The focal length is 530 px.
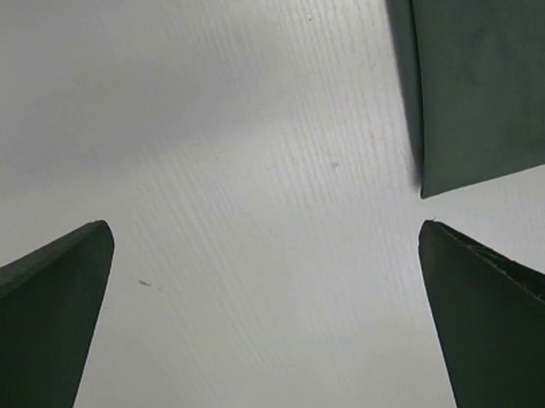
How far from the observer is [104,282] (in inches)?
5.63

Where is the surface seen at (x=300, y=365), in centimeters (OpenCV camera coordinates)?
(1.7, 11.0, 35.9)

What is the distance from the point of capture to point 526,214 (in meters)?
0.326

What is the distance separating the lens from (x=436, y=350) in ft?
1.212

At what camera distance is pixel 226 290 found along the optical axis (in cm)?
32.3

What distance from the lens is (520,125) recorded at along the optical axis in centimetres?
29.4

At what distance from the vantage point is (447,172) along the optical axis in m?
0.299

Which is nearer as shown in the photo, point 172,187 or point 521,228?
point 172,187

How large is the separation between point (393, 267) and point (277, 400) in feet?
0.419

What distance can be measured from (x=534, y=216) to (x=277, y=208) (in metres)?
0.163

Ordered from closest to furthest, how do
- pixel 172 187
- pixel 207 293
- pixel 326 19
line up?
1. pixel 326 19
2. pixel 172 187
3. pixel 207 293

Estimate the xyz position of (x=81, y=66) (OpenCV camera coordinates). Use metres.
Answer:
(-0.094, -0.066, 0.251)

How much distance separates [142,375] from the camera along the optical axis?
346 millimetres

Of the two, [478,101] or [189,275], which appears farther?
[189,275]

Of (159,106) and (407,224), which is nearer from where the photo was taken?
(159,106)

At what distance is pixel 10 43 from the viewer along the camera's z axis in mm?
242

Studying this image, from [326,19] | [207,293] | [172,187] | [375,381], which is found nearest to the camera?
[326,19]

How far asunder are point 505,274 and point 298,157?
19.4 cm

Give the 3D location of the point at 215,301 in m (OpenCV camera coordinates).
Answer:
(-0.037, 0.061, 0.326)

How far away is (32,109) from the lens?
0.844 feet

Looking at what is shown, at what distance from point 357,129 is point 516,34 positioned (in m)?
0.095

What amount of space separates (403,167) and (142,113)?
0.147 meters
